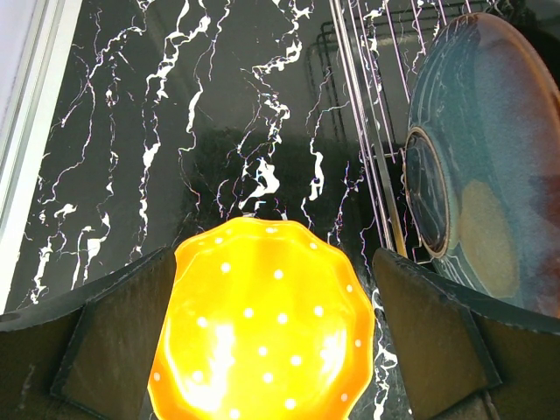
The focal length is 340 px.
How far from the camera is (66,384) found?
0.234 ft

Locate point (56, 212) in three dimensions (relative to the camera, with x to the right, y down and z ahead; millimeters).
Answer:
(-231, -1, 346)

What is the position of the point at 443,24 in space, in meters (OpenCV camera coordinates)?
(0.187, -0.218, 0.390)

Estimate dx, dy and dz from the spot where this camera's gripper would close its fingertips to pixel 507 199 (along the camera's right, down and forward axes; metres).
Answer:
(0.111, -0.026, 0.014)

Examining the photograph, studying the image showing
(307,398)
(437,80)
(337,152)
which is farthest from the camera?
(337,152)

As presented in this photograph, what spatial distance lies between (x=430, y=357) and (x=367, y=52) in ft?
1.20

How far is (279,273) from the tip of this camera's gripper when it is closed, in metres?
0.16

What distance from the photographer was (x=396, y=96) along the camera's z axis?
1.232 feet

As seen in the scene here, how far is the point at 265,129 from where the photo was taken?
36.6 cm

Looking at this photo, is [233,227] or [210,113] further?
[210,113]

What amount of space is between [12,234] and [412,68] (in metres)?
0.46

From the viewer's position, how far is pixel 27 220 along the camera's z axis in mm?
345

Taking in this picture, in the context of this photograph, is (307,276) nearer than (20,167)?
Yes

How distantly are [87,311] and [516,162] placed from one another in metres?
0.18

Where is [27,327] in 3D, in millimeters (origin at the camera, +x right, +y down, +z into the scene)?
(-47, 21, 62)

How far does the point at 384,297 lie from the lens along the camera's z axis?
0.444 ft

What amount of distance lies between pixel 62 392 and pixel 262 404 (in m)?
0.24

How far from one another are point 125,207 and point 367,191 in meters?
0.25

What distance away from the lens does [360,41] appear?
1.261 ft

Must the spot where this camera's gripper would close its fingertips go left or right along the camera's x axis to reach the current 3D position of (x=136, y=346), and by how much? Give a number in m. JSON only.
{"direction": "left", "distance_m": 0.044}

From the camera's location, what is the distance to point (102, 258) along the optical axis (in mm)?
341

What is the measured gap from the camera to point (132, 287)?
10.3 centimetres

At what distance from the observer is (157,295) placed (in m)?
0.12

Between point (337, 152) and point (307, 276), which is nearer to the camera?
point (307, 276)

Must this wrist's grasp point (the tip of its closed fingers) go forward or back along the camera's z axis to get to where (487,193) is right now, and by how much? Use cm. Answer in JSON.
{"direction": "forward", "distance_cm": 2.6}

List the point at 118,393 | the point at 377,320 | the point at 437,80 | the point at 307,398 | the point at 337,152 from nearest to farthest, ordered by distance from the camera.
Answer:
the point at 118,393 → the point at 437,80 → the point at 307,398 → the point at 377,320 → the point at 337,152

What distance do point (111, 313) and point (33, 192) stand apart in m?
0.34
